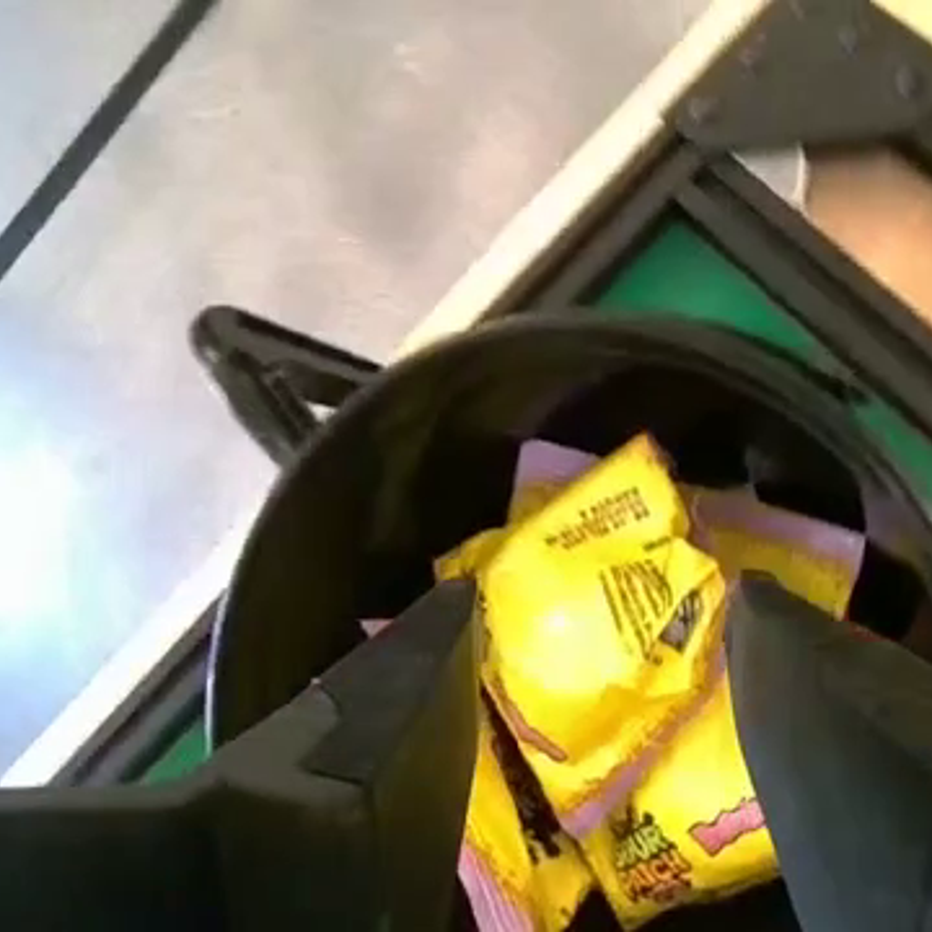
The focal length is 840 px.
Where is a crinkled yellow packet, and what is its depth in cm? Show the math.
Position in the image: (601, 586)
Endpoints: (539, 509), (665, 738)
Size in pixels = sqrt((665 - 539)**2 + (738 - 509)**2) = 261 px
Physical size ~ 5.5 cm
Distance = focal length * physical size / size in pixels = 840 * 5.5 / 261 = 17.7 cm
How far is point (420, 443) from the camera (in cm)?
18.6
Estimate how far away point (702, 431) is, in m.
0.18
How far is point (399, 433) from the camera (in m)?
0.18
